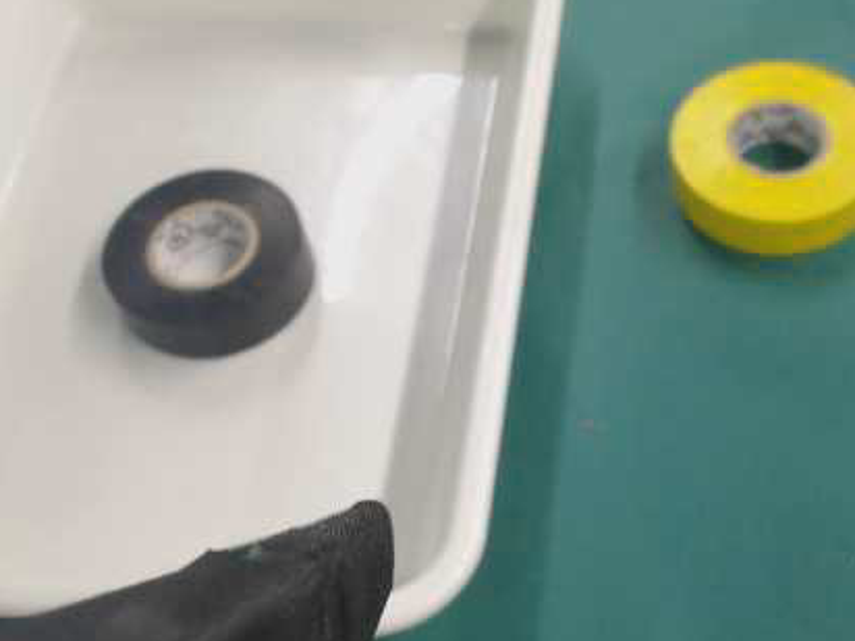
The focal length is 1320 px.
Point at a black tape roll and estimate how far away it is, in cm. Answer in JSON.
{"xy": [204, 262], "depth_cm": 45.9}
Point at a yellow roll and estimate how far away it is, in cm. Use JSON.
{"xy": [777, 210], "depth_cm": 44.7}
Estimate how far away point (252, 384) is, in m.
0.438
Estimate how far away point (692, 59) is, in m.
0.509
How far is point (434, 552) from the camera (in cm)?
38.4
